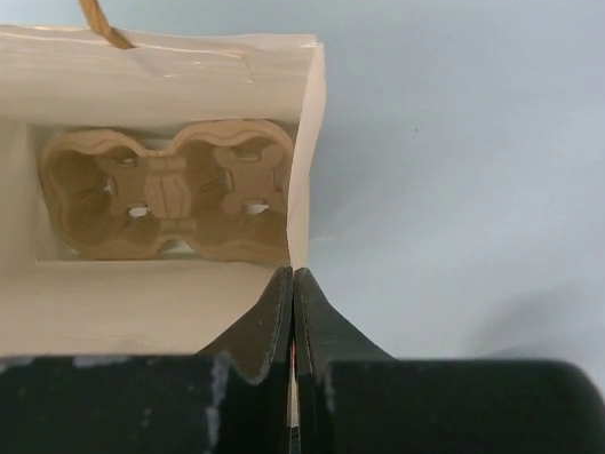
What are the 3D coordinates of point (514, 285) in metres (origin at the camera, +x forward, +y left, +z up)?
(0.472, -0.223, -0.061)

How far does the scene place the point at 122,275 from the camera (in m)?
0.354

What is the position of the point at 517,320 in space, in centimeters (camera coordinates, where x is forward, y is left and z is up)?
(47.5, -22.8, -9.9)

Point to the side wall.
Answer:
(312, 142)

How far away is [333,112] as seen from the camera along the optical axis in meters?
0.430

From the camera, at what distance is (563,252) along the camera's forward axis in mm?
478

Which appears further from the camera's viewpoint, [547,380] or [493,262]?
[493,262]

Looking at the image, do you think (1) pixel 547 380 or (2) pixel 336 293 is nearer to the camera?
(1) pixel 547 380

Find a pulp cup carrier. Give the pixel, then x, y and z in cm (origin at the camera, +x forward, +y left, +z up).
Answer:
[169,188], at (35.9, 10.7, 3.1)

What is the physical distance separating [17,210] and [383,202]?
317 mm

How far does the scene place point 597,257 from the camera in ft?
1.591

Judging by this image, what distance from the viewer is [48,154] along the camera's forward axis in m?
0.347

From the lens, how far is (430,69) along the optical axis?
442 mm

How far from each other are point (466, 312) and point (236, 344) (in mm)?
428

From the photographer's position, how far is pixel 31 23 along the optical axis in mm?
382

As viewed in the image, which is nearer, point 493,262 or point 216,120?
point 216,120

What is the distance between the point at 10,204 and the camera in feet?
1.077

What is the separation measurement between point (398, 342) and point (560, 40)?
0.354 m

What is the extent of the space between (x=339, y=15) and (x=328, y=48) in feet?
0.109
